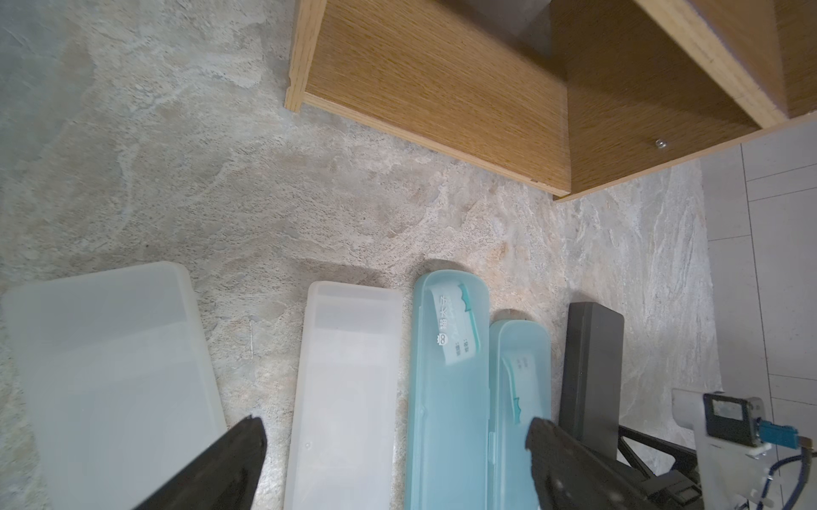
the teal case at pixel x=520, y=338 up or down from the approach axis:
Down.
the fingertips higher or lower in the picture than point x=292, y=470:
Higher.
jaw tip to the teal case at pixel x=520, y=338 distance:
222 mm.
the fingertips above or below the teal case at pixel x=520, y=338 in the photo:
Below.
